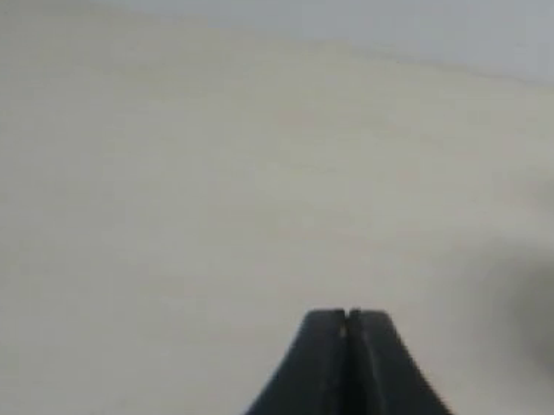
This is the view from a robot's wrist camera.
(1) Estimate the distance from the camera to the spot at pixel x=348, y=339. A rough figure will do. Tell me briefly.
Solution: Its depth is about 10 cm.
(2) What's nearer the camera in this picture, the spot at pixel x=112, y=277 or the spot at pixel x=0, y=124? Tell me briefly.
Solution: The spot at pixel x=112, y=277 sits closer.
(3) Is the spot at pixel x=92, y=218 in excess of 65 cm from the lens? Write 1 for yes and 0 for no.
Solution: 0
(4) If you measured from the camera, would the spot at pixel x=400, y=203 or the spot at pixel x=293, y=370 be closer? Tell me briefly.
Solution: The spot at pixel x=293, y=370, it seems.
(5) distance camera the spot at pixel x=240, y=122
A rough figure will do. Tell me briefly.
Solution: Around 54 cm.
